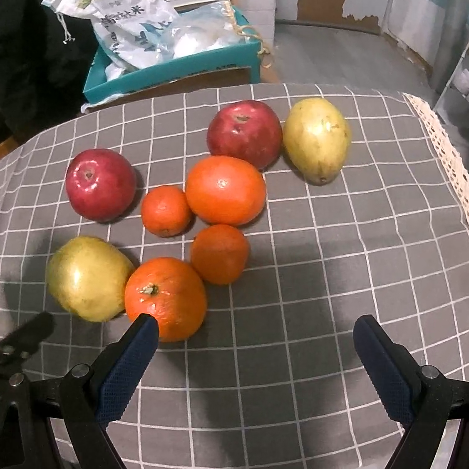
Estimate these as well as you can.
| object width the orange at (225, 189) | 0.063 m |
| the yellow-green fruit at (89, 273) depth value | 0.157 m |
| the orange at (225, 189) z distance from camera | 0.181 m |
